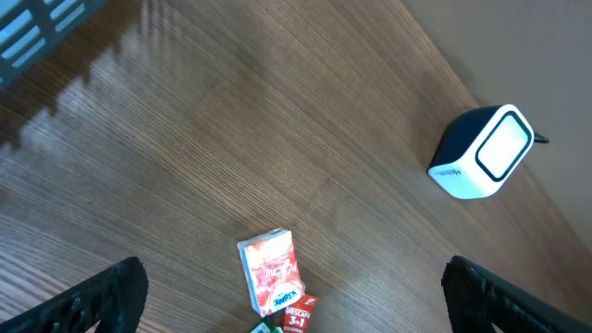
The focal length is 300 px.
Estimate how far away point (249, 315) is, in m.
0.313
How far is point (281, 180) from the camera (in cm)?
33.5
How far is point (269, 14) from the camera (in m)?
0.337
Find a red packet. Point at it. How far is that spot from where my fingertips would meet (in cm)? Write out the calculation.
Where the fingertips would meet: at (294, 273), depth ≈ 9.5 cm
Red packet: at (268, 257), depth ≈ 29.2 cm
Ahead = object depth - fingertip depth = 29.2 - 9.5 = 19.7 cm
Right of the fingertips ≈ -2.7 cm
Down from the fingertips ≈ 5.4 cm
Total distance = √(ahead² + right² + down²) = √(19.7² + (-2.7)² + 5.4²) = 20.6 cm
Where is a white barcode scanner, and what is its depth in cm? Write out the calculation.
Position in the image: (490, 137)
Edge pixels: (454, 121), (507, 177)
Span in pixels = √((507 - 454)² + (177 - 121)²) = 77 px
Actual span ≈ 10.6 cm
Depth = focal length · actual span / span in pixels = 300 · 10.6 / 77 = 41.3 cm
